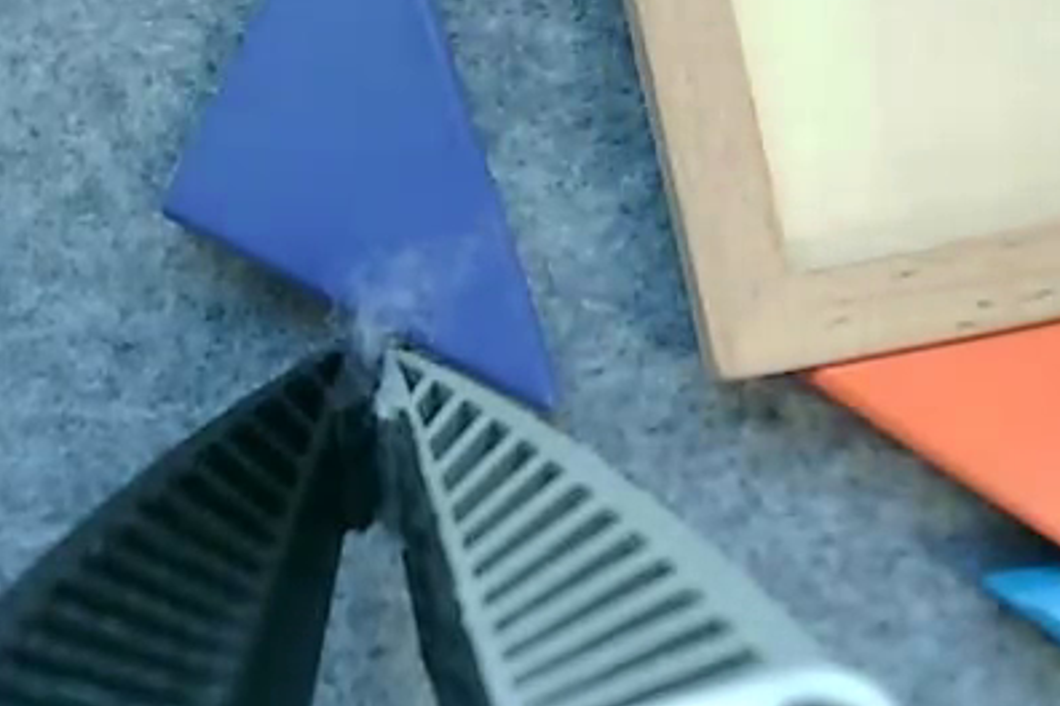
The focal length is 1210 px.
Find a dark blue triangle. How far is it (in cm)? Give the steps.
Position in the image: (362, 153)
Opposite edges: (164, 210), (467, 110)
Size in pixels = sqrt((467 - 164)**2 + (210 - 110)**2) = 319 px
Real size ~ 3.2 cm
Distance = focal length * real size / size in pixels = 1210 * 3.2 / 319 = 12.1 cm
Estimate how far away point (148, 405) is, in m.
0.130
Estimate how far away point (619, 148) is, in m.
0.129
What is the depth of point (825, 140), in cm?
12.3
